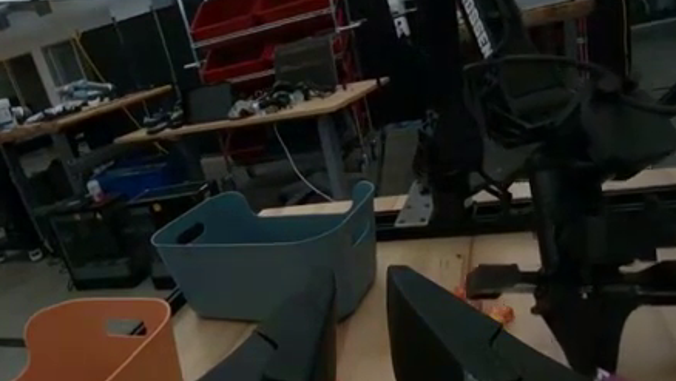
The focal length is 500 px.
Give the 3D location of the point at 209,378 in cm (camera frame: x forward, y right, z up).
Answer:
(5.9, -1.6, -2.3)

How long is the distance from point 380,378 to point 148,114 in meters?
3.485

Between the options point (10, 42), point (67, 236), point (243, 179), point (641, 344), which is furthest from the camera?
point (10, 42)

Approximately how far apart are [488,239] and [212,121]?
8.203 feet

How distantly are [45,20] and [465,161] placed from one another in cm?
569.7

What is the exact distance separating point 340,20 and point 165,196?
182.1cm

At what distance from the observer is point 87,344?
0.497 m

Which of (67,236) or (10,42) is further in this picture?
(10,42)

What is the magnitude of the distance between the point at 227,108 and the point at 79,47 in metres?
2.846

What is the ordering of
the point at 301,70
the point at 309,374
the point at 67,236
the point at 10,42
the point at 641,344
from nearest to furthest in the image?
1. the point at 309,374
2. the point at 641,344
3. the point at 67,236
4. the point at 301,70
5. the point at 10,42

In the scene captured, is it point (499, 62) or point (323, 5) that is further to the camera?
point (323, 5)

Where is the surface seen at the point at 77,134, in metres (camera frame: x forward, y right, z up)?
(3.460, -1.860, 0.397)

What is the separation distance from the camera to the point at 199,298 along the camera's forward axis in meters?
0.636

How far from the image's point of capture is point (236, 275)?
0.585 m

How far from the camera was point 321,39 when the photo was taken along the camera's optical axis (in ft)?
10.810

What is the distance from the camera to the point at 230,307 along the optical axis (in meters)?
0.621

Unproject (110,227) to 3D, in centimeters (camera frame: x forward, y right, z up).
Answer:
(277.4, -130.4, -21.2)

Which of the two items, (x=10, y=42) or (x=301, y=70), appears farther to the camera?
(x=10, y=42)

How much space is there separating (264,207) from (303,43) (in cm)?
112.8

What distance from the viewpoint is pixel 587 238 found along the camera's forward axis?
14.61 inches

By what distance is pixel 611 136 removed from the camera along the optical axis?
375 millimetres

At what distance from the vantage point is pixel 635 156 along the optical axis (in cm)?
36.9

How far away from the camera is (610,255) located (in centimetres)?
36.2
